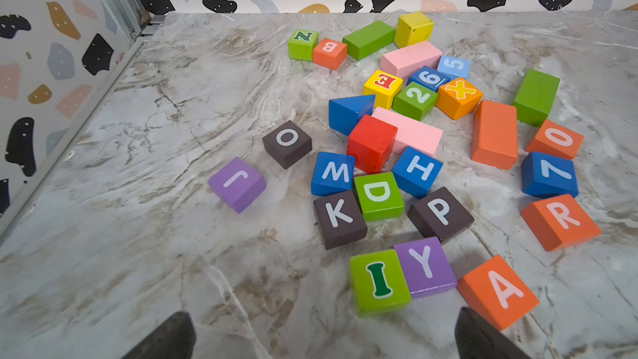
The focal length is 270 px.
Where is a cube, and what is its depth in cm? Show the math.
Pixel: (563, 227)
Edges: (537, 238), (581, 207)
Size in the image = sqrt((581 - 537)^2 + (238 - 207)^2) = 54 px
Physical size: about 3.4 cm
Depth = focal length * physical size / size in the image = 270 * 3.4 / 54 = 17.0 cm
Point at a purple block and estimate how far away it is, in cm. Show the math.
Pixel: (237, 184)
Edges: (222, 168), (254, 200)
Size in the image = sqrt((254 - 222)^2 + (200 - 168)^2) = 45 px
Physical size: about 3.3 cm
Depth = focal length * physical size / size in the image = 270 * 3.3 / 45 = 19.8 cm
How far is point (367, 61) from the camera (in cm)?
30.0
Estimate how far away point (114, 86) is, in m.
0.28
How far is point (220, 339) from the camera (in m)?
0.15
